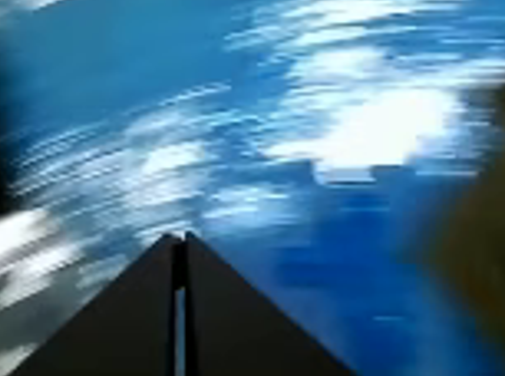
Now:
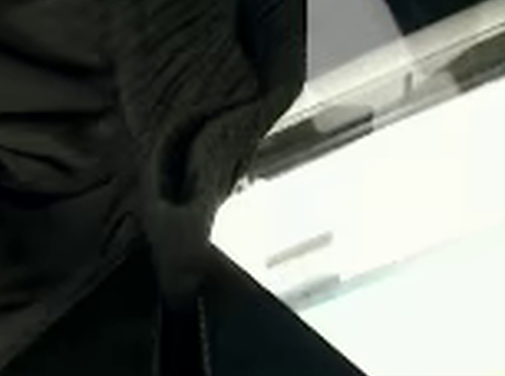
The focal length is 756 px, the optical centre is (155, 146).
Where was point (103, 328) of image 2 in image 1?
on the gripper
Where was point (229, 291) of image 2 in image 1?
on the gripper
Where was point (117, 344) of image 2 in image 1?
on the gripper
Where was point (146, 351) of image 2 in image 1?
on the gripper
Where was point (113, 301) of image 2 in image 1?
on the gripper
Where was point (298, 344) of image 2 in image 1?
on the gripper
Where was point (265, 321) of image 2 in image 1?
on the gripper
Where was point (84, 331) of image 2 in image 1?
on the gripper
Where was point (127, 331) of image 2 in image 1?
on the gripper
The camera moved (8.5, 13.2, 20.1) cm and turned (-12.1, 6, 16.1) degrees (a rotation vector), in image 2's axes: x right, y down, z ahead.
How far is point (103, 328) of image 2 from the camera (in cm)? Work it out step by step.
Same point in image 1: it moves with the camera, so can't triangulate
Estimated depth ≈ 11.6 cm
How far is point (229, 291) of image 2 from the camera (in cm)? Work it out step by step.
Same point in image 1: it moves with the camera, so can't triangulate
Estimated depth ≈ 12.9 cm
